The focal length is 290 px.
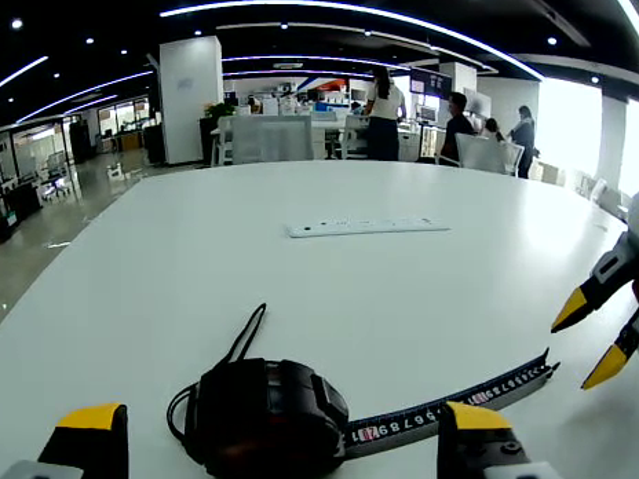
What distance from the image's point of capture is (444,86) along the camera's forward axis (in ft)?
10.292

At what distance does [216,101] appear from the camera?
4571 mm

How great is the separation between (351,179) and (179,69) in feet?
17.140

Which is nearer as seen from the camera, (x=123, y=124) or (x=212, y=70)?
(x=212, y=70)

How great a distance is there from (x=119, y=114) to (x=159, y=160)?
6.225 ft

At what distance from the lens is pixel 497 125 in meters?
3.137

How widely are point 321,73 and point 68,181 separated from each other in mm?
5753

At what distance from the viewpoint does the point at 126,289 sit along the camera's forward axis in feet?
0.992

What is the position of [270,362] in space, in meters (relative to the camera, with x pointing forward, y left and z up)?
(0.132, 0.024, -0.060)

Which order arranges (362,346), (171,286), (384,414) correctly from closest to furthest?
(384,414) → (362,346) → (171,286)

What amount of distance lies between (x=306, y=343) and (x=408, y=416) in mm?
112

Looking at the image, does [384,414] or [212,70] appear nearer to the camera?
[384,414]

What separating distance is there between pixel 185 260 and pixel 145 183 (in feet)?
1.930

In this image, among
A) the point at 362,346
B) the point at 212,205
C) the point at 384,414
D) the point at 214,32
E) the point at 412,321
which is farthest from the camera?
the point at 214,32

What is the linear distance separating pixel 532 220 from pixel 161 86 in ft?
18.627

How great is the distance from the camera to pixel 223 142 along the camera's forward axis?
266.1cm

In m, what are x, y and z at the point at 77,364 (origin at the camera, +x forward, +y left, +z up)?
(0.190, 0.234, -0.114)

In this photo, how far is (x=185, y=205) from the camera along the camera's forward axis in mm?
578

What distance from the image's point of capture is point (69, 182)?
153.80 inches

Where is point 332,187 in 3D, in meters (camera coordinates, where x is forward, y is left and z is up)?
(0.692, -0.032, 0.124)

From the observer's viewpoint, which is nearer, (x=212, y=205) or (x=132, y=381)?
(x=132, y=381)

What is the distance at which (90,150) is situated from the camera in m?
4.766

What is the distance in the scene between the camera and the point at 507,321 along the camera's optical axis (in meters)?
0.276
